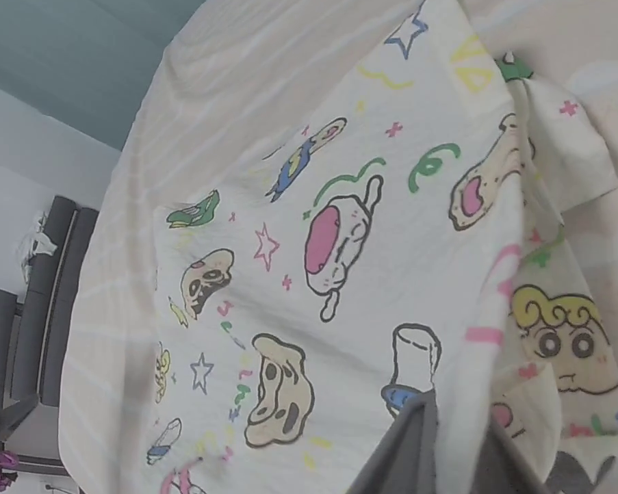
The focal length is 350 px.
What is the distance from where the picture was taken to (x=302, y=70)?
0.319 meters

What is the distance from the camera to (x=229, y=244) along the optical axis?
0.700 ft

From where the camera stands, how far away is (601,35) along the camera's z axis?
11.0cm

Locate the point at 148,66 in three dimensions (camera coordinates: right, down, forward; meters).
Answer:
(-0.893, -0.897, 1.754)

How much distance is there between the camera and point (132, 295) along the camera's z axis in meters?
0.483

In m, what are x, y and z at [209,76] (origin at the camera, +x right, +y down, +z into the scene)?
(-0.178, -0.272, 0.568)

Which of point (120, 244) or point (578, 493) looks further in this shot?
point (120, 244)

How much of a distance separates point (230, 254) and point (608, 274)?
7.36 inches

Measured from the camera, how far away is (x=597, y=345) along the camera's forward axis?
3.54 inches

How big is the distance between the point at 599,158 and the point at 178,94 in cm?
74.3

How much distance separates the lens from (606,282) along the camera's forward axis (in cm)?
9.5

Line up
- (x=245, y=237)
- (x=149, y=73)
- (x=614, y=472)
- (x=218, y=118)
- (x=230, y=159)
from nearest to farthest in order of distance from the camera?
(x=614, y=472) < (x=245, y=237) < (x=230, y=159) < (x=218, y=118) < (x=149, y=73)

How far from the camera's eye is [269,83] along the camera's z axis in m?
0.367

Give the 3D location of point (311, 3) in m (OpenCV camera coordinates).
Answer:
(-0.015, -0.287, 0.378)

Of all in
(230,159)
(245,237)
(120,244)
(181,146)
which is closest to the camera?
(245,237)

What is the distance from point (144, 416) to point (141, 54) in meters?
1.870

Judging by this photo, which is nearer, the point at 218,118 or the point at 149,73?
the point at 218,118

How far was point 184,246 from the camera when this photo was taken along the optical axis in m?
0.244

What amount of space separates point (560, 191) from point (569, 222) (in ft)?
0.044

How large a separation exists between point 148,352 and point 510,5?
0.453 meters

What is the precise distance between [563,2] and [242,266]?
0.758 ft

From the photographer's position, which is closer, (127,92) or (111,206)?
(111,206)

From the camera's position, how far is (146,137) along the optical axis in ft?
2.604
